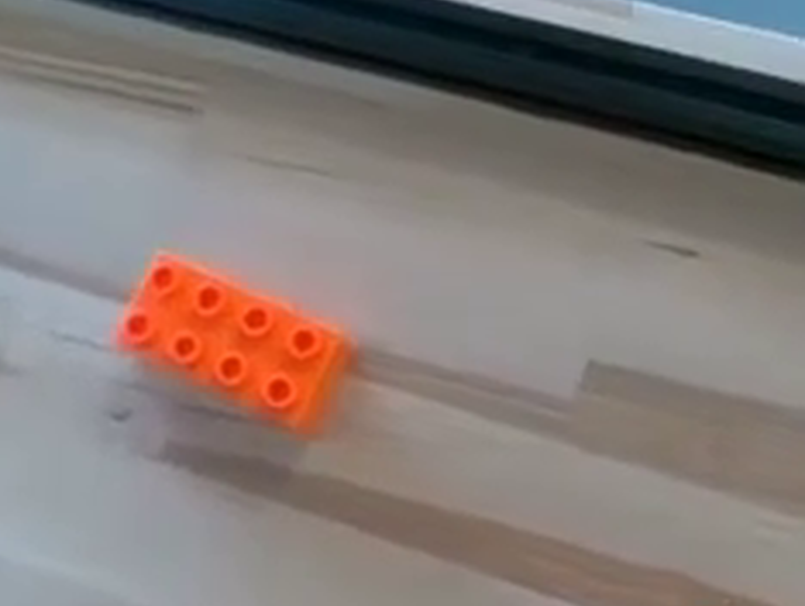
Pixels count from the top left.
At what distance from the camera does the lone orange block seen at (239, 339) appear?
Somewhere near 33.1 cm.
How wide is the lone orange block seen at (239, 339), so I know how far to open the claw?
Something like 3.1 cm.
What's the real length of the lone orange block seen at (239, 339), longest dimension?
I'd put the lone orange block seen at (239, 339) at 6.8 cm.
